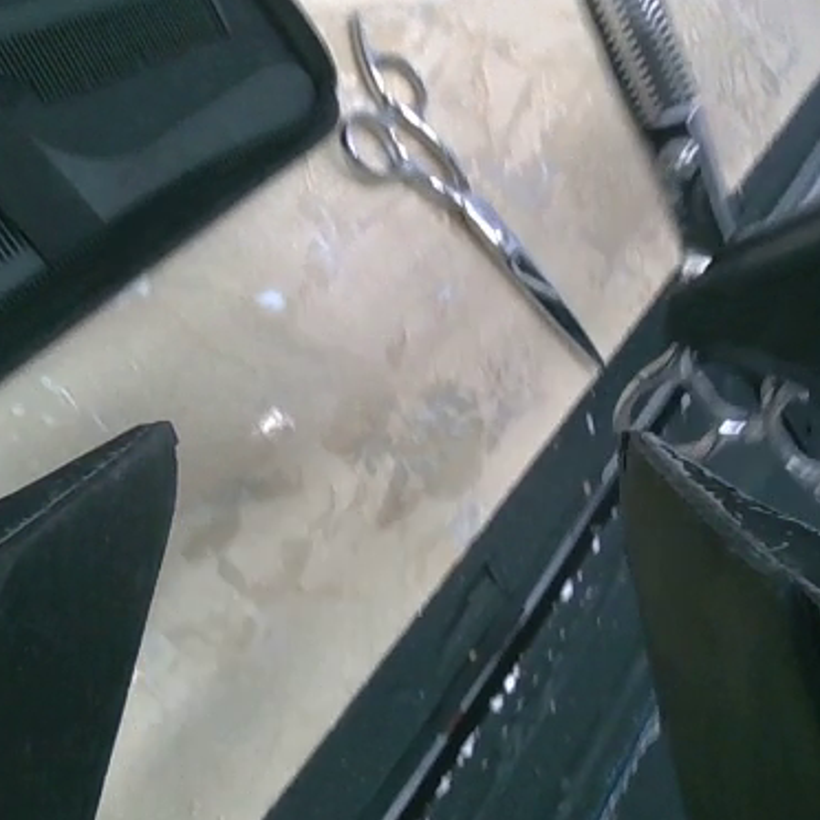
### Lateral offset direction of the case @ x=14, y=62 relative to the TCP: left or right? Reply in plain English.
For alignment with the case @ x=14, y=62, the direction of travel is left.

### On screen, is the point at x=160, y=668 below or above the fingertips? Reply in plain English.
In the camera image, the point at x=160, y=668 is below the fingertips.

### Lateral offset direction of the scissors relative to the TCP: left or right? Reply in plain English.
For alignment with the scissors, the direction of travel is left.

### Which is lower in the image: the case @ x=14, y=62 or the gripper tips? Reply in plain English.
The gripper tips are lower in the image.

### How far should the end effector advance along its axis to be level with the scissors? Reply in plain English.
Moving straight along its axis, the tool tip reaches the level of the scissors after 6.7 in.

